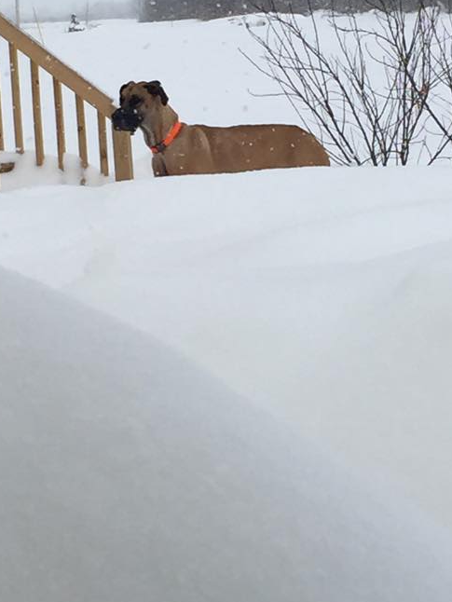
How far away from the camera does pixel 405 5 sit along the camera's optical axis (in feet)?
31.1

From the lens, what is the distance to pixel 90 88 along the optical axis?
20.8 ft

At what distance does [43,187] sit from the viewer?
4220mm

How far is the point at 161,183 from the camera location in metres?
3.63

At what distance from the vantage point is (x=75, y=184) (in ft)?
21.5

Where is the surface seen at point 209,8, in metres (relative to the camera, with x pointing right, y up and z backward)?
(-0.59, 10.45, -33.17)

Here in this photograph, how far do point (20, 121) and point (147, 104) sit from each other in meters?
1.26

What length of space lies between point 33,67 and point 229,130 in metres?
1.60

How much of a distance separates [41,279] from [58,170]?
4252 mm

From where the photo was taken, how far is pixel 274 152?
222 inches

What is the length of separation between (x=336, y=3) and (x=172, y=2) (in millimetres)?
11880

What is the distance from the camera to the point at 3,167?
6.66 metres

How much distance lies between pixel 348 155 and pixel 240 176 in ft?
11.1

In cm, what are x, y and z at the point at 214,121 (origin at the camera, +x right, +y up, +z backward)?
(-16, 266, -1386)

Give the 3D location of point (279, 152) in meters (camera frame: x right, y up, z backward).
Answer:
(0.32, 0.89, -5.62)

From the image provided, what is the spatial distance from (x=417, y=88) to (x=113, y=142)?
6.92ft

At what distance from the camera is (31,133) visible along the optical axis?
10.5 m

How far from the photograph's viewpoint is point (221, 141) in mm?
5617
